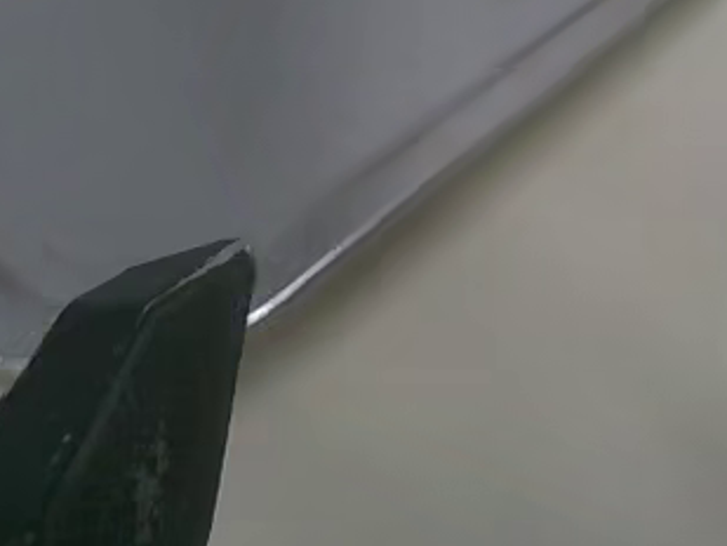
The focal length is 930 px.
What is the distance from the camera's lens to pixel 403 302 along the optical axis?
21.4 centimetres

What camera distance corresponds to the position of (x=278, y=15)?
0.277 meters

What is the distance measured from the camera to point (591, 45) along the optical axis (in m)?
0.232

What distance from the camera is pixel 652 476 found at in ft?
0.618

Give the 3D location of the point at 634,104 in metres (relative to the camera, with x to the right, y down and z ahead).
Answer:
(0.079, -0.049, 0.261)

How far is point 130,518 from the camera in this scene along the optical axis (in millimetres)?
72

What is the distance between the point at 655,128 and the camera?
255 mm

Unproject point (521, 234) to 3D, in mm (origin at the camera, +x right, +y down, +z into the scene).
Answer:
(39, -10, 228)

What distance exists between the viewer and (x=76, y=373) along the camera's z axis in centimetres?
7.1

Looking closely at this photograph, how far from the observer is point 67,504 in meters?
0.063

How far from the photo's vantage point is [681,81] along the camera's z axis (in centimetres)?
26.9

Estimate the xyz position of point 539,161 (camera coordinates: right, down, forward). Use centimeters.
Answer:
(4.7, -3.0, 24.4)

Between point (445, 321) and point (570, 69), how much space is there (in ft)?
0.236
